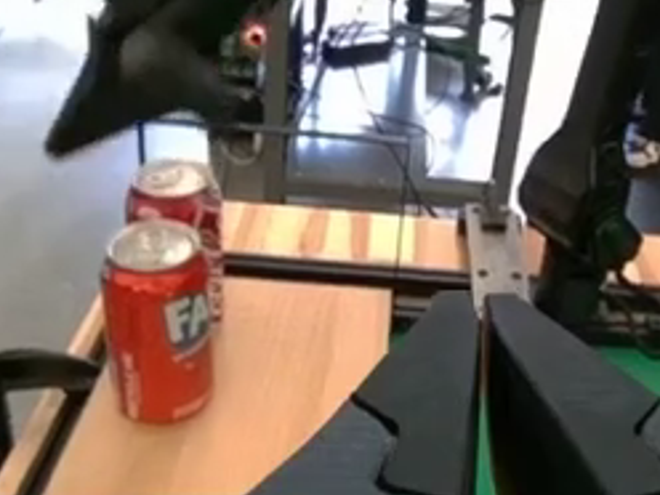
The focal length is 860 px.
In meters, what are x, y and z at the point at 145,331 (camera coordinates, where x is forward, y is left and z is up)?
(0.528, 0.109, -0.049)

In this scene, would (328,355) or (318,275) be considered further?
(318,275)

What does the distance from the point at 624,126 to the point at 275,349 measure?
320mm

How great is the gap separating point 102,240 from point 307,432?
1.860m

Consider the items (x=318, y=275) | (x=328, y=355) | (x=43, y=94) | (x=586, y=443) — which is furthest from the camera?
(x=43, y=94)

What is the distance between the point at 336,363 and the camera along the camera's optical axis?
0.641 meters

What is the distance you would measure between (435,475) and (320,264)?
28.91 inches

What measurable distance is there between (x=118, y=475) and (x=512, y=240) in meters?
0.455

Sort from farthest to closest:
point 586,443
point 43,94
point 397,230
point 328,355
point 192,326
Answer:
point 43,94 > point 397,230 > point 328,355 > point 192,326 > point 586,443

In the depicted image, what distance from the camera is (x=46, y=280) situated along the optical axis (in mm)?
2167

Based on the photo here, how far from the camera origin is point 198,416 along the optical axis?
58.9cm

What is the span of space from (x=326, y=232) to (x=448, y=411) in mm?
791

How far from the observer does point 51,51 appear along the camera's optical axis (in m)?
3.501

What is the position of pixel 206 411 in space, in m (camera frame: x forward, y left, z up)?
(0.592, 0.081, -0.108)

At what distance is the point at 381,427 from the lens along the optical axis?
0.071 meters

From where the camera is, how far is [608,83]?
63.4 centimetres

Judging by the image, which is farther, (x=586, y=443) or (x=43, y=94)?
(x=43, y=94)

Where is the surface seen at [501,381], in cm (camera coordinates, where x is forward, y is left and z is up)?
(8.8, -1.8, -1.4)

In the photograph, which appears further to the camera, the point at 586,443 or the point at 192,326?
the point at 192,326

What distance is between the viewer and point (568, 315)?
28.80 inches

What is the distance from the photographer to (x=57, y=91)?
3.157 m

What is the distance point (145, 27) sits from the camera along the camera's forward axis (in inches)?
16.85
